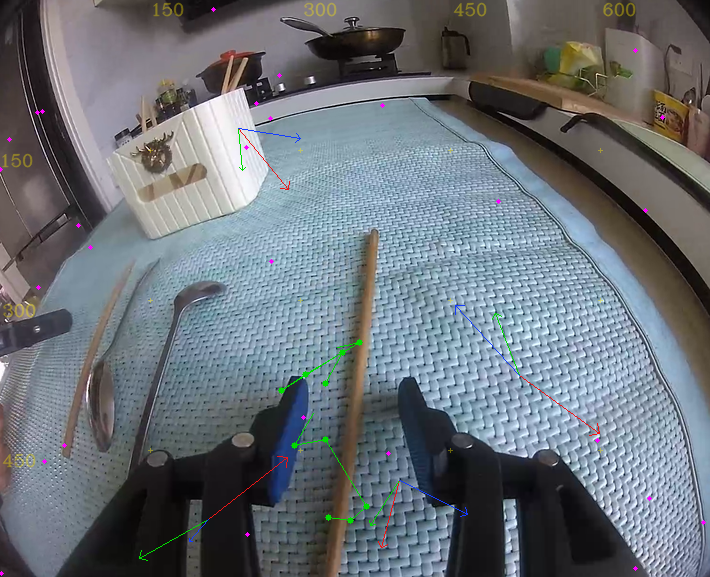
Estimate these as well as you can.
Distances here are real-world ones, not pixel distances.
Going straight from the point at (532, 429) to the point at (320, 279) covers 150 mm.
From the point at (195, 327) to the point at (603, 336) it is 253 mm.
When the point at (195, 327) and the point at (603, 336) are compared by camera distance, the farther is the point at (195, 327).
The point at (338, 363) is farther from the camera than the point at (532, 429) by 43 mm.
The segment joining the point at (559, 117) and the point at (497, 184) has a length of 166 mm.
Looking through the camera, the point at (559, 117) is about 257 mm away.
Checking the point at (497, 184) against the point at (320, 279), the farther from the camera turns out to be the point at (497, 184).
